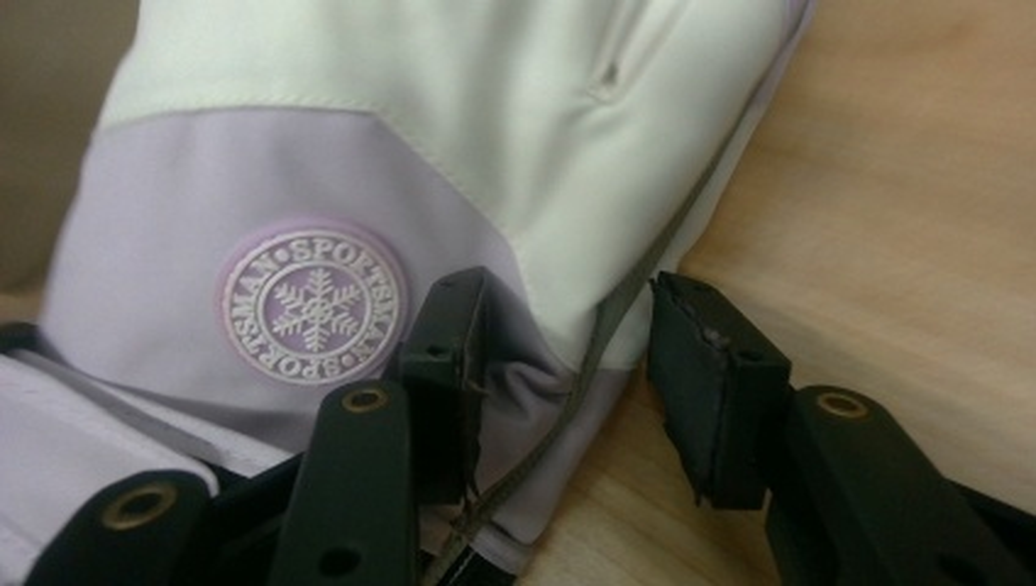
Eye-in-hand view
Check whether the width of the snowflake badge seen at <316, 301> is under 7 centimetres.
yes
